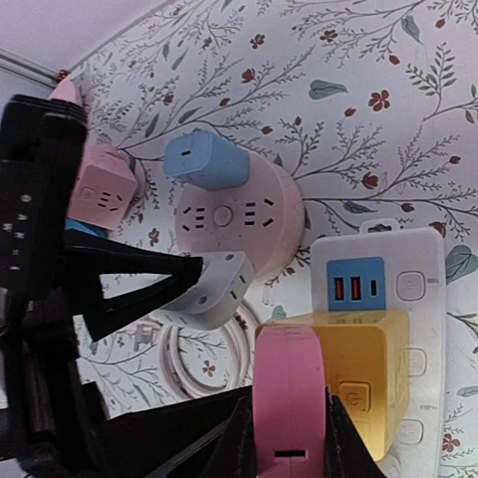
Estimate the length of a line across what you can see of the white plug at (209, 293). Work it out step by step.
Real span ≈ 5.8 cm
Endpoints: (182, 326), (243, 254)
Apparent span = √((243 - 182)² + (326 - 254)²) = 94 px
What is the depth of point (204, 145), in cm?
19.8
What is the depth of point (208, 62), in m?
0.312
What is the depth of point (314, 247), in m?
0.202
